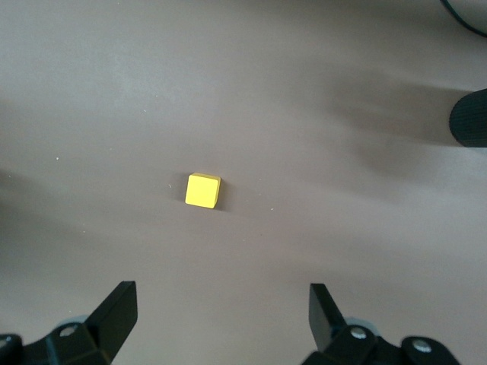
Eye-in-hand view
Q: Not the length, the width: how wide is the yellow block seen at (203, 186)? I need it in cm.
A: 5.1
